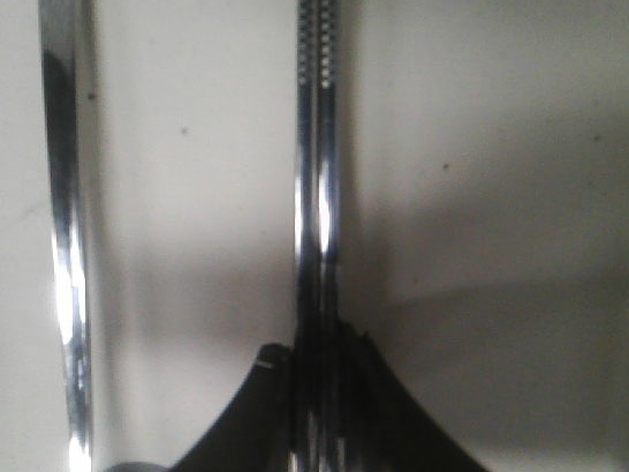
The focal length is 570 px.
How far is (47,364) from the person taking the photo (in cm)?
14.0

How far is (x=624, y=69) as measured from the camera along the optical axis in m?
0.11

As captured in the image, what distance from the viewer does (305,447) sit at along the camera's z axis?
130mm

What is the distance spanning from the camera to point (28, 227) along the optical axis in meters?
0.13

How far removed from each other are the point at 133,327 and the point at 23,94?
0.06 meters

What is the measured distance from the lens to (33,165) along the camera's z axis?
129mm

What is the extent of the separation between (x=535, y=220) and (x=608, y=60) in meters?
0.03

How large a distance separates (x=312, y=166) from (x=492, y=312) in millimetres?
49

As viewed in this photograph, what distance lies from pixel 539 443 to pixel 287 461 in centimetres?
6.0

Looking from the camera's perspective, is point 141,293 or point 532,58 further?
point 141,293

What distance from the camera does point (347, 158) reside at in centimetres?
11.9

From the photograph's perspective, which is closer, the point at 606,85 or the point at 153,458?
the point at 606,85

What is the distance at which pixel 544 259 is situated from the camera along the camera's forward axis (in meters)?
0.12

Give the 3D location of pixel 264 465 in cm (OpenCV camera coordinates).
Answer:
(-0.6, 2.9, 7.3)

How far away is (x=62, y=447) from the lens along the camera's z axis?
145mm

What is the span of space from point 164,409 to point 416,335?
64mm

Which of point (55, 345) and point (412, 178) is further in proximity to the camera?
point (55, 345)

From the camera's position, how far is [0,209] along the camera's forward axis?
5.22 inches

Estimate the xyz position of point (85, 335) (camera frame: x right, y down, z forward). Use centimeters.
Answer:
(-5.5, 2.4, 13.6)

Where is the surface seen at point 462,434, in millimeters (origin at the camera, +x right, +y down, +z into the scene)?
(33, 44, 129)
